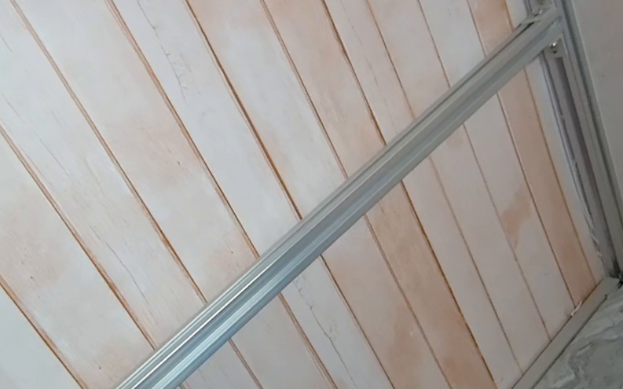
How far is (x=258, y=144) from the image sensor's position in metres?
0.55

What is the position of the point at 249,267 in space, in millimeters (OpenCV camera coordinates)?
(-67, 73, 540)

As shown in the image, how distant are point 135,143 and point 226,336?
0.628 feet

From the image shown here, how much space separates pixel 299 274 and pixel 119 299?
201 mm

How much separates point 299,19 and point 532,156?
1.300ft

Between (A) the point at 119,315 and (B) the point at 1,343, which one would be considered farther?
(A) the point at 119,315

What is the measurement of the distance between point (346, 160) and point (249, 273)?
171mm

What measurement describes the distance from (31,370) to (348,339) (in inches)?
13.78

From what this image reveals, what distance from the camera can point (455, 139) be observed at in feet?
2.33

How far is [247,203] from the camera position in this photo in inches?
21.38

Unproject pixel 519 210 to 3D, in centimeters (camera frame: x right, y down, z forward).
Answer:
(27.6, 2.6, 78.0)

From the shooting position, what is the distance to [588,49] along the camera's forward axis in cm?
76.5

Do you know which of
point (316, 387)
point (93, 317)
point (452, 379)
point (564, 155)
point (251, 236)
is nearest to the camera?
point (93, 317)

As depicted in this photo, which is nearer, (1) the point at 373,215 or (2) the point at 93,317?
(2) the point at 93,317

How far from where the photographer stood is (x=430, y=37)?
676mm

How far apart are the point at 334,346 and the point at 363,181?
179mm

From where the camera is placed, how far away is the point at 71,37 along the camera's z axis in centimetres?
44.9

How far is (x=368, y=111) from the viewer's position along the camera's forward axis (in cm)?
62.9

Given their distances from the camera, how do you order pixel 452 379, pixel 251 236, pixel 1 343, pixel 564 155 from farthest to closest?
pixel 564 155, pixel 452 379, pixel 251 236, pixel 1 343

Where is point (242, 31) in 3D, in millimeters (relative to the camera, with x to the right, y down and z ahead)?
(-73, -148, 539)

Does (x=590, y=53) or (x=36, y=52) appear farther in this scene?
(x=590, y=53)

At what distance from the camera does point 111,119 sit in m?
0.47

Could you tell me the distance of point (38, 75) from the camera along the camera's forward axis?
0.43m
